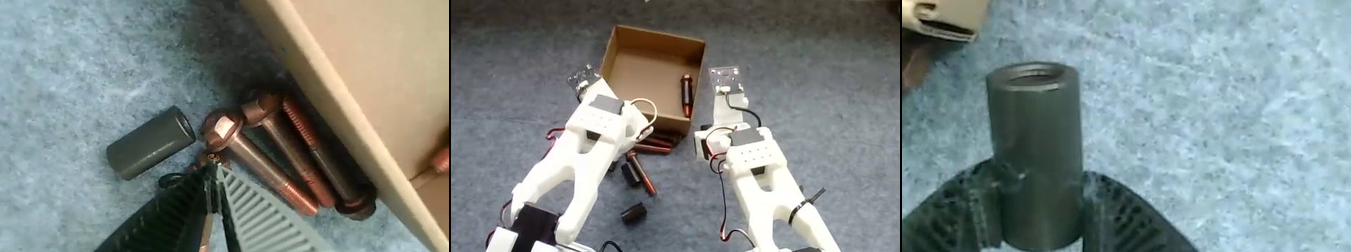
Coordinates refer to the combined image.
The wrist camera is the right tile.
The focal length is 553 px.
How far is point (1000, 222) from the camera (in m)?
0.108
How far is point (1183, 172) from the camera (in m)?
0.153
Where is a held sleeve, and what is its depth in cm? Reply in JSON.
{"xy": [1034, 118], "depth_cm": 9.6}
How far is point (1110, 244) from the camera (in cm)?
9.9
